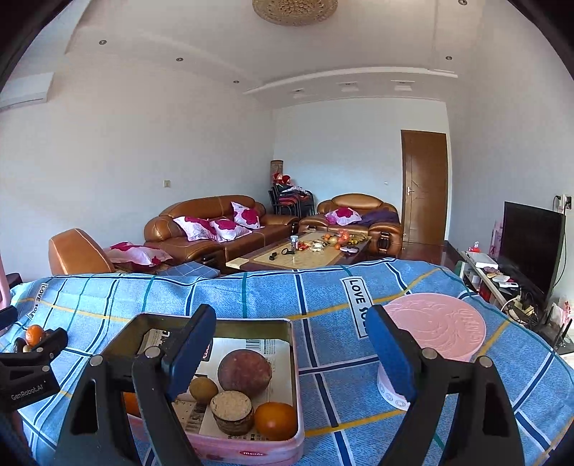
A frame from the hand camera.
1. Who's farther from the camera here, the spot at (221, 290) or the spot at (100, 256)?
the spot at (100, 256)
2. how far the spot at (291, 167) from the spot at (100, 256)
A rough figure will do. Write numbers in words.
four hundred five centimetres
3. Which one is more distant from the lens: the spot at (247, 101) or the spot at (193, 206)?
the spot at (247, 101)
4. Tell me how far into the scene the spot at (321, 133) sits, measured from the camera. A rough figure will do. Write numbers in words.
three hundred ninety-six centimetres
